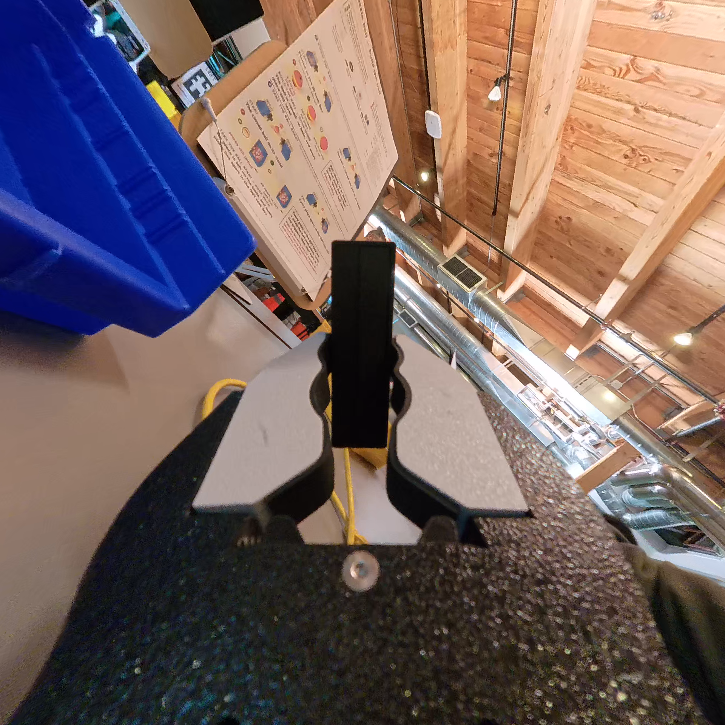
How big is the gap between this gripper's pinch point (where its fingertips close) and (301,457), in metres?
0.080

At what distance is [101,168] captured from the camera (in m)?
0.194

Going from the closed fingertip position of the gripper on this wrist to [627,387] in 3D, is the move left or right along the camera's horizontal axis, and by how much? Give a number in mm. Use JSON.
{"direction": "right", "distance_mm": 3295}

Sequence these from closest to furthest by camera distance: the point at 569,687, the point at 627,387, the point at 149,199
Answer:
the point at 569,687, the point at 149,199, the point at 627,387

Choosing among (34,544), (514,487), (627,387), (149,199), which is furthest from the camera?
(627,387)

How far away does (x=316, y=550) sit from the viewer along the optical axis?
5.1 centimetres

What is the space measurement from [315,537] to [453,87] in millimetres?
4277

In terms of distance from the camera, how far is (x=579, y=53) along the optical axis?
7.145 feet

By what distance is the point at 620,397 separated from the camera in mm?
3523

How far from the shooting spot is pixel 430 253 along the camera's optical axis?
4727 millimetres

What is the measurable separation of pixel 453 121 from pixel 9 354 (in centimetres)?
443.3

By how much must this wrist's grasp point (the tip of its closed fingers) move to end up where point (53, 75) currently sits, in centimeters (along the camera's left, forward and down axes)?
(23.1, 8.4, -20.4)

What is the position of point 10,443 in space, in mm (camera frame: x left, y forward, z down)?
(117, 101, 27)

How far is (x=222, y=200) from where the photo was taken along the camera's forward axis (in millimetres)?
182

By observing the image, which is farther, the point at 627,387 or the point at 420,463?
the point at 627,387

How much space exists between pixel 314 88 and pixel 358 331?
21.16 inches

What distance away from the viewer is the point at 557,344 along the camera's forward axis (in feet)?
14.287

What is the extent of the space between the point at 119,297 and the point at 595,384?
4328 mm

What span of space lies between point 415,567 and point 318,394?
58mm

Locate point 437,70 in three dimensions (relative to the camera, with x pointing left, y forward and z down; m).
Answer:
(-0.728, 2.953, -2.839)

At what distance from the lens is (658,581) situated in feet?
1.031

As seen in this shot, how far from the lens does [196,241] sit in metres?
0.174

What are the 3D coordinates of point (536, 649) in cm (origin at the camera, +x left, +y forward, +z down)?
(-2.4, 4.1, 3.9)

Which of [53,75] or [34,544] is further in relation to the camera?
[53,75]

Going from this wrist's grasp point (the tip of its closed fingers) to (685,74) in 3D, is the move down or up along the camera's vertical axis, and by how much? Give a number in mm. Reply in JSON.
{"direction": "up", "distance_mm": 1743}

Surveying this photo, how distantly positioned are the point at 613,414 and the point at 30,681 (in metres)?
4.283

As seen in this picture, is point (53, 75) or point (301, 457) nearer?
point (301, 457)
